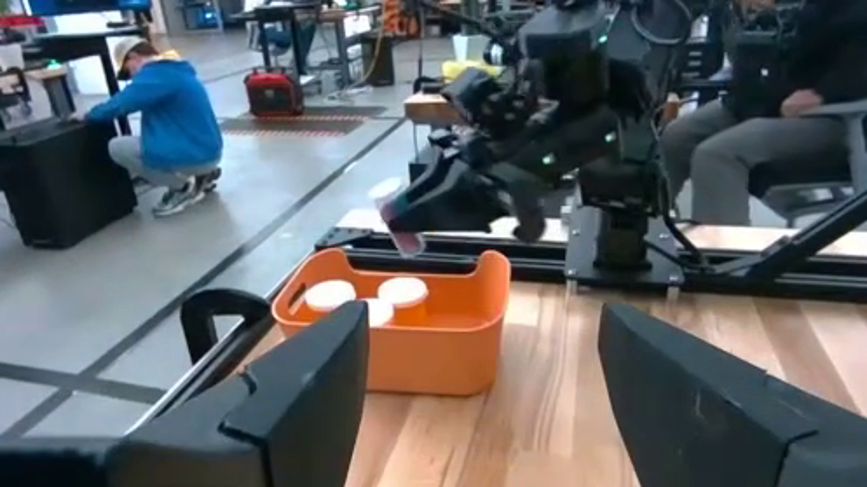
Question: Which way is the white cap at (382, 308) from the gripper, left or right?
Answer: left

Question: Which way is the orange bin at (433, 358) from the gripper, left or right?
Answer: left

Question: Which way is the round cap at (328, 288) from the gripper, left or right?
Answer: left

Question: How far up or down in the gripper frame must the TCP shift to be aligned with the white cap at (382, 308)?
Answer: down by 17.8cm

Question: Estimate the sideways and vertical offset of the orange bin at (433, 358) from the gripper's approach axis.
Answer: left by 1.9cm, then down by 19.7cm

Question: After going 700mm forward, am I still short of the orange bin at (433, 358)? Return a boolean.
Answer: false

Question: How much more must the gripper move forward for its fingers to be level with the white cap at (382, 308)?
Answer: about 34.9cm

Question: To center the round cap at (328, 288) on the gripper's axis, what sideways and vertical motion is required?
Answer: left by 11.8cm, then down by 17.4cm

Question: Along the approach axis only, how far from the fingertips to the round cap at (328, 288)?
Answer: about 38.1cm

